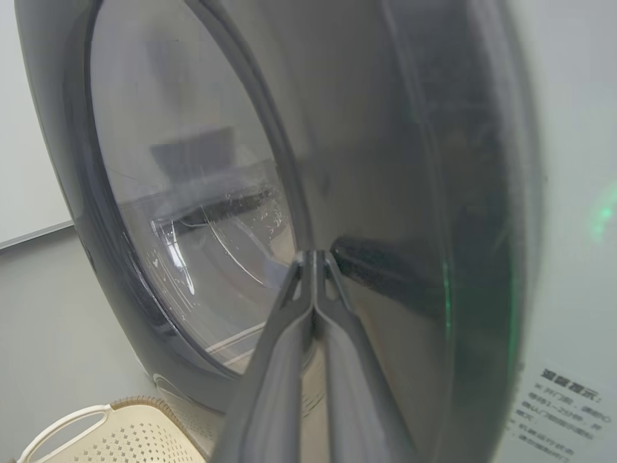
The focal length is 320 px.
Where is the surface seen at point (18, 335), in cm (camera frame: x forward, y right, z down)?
(62.5, -62.0, 22.1)

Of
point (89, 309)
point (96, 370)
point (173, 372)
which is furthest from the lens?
point (89, 309)

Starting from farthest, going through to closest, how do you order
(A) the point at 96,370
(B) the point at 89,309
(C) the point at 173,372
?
(B) the point at 89,309 → (A) the point at 96,370 → (C) the point at 173,372

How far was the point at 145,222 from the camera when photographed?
339 millimetres

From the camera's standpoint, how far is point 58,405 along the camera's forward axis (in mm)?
496

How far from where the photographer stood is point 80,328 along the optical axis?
658mm

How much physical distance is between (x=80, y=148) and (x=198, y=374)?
0.818 feet

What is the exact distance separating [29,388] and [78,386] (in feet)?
0.288

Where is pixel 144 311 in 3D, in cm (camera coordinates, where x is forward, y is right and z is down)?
(32.3, -17.4, 8.5)

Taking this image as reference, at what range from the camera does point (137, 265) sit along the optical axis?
13.51 inches

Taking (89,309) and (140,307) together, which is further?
(89,309)

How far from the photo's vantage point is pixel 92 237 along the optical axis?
1.106 ft

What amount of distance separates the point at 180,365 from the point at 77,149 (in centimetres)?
23.6

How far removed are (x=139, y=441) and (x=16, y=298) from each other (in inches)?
24.04

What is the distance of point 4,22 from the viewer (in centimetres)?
70.0

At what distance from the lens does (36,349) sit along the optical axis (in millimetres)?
598

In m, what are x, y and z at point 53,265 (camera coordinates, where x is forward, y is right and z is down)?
(0.859, -0.726, 0.095)

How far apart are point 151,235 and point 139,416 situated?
9.54 inches

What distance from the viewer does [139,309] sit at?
0.325 metres

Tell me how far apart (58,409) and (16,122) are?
2.312 feet

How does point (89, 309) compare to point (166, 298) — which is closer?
point (166, 298)

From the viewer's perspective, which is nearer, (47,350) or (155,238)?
(155,238)

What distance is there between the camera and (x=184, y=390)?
27.5 centimetres
